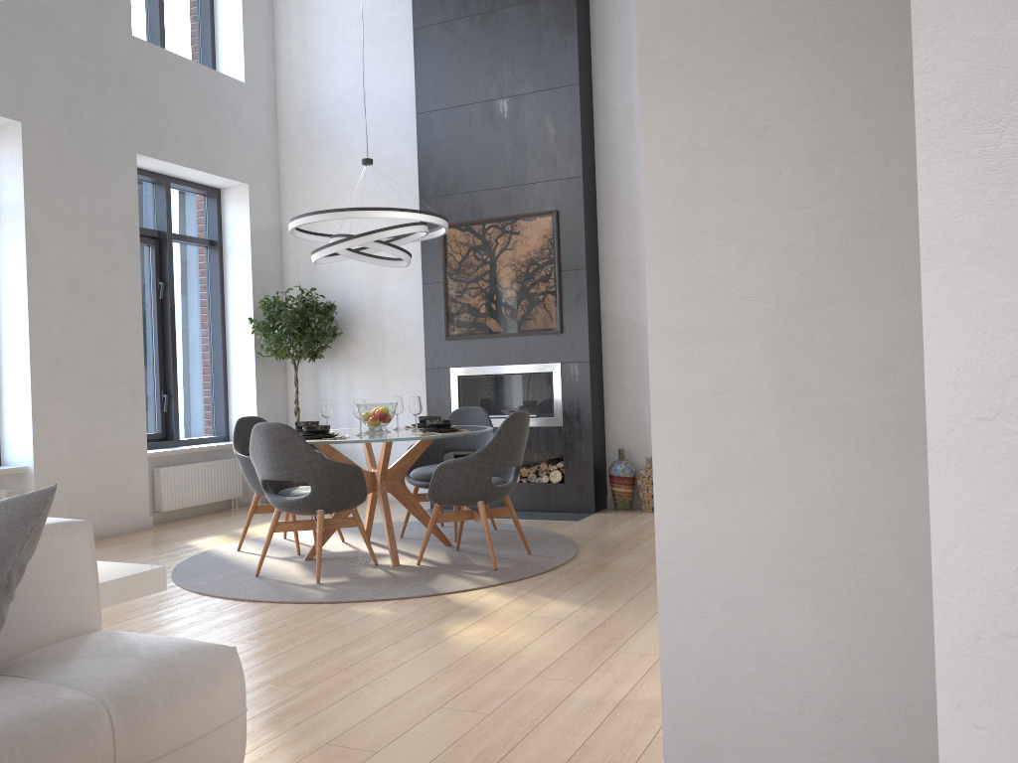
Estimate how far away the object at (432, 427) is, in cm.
602.4
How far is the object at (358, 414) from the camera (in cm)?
531.9
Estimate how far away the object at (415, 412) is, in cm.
555.3
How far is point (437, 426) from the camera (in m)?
5.293
